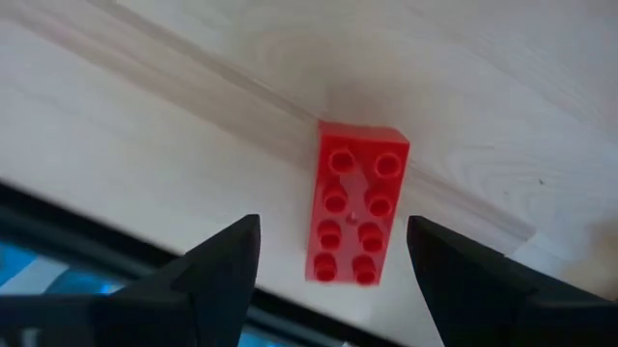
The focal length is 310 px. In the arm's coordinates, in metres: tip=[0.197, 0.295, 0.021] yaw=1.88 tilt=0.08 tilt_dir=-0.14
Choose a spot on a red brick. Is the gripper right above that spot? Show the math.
Red brick: pixel (356, 201)
Spot straight below the gripper: (336, 212)
Gap right in the picture: about 0.007 m
Gap up in the picture: about 0.003 m
Picture right, in the arm's axes = (cos(yaw), sin(yaw)) = (cos(1.88), sin(1.88)) = (-0.304, 0.953)
Picture up, in the arm's axes = (-sin(yaw), cos(yaw)) = (-0.953, -0.304)
Move = gap right * picture right + gap up * picture up = 0.007 * (-0.304, 0.953) + 0.003 * (-0.953, -0.304) = (-0.005, 0.006) m
Goal = tip + move = (0.197, 0.295) + (-0.005, 0.006) = (0.192, 0.301) m
Distance to move = sqrt((-0.005)^2 + 0.006^2) = 0.008 m
Lined up (within 0.02 m)? 0.008 < 0.02, so yes
